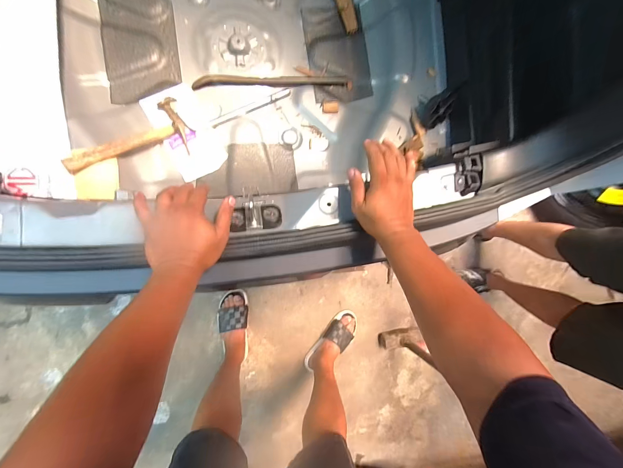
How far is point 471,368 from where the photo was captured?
318 millimetres

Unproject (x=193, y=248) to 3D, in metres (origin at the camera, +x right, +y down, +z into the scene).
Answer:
(-0.165, 0.021, 0.385)

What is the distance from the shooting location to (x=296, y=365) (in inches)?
44.67

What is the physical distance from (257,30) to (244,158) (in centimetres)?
29.6

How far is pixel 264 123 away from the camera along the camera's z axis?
66.7cm

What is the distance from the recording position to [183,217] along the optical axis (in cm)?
39.4

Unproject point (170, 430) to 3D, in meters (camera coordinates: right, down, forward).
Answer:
(-0.523, 0.725, 1.021)

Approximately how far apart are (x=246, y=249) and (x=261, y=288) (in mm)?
682

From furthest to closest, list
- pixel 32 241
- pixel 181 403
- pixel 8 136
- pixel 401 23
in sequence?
pixel 181 403
pixel 401 23
pixel 8 136
pixel 32 241

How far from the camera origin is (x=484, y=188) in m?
0.52

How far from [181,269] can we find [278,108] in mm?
475

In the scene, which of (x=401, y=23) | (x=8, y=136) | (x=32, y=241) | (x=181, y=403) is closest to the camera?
(x=32, y=241)

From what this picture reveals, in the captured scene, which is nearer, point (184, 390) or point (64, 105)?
point (64, 105)

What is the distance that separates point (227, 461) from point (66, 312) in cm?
81.8

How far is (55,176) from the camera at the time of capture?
1.674 ft

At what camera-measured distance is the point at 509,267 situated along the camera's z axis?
50.67 inches

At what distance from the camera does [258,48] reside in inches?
25.09

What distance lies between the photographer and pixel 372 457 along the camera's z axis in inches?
46.42

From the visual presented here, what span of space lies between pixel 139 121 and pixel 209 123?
0.14 m

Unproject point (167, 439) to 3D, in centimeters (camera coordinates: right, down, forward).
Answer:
(-52.6, 75.3, 101.2)

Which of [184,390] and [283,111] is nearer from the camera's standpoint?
[283,111]

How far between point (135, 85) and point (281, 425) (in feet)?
4.03

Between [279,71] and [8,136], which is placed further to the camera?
[279,71]
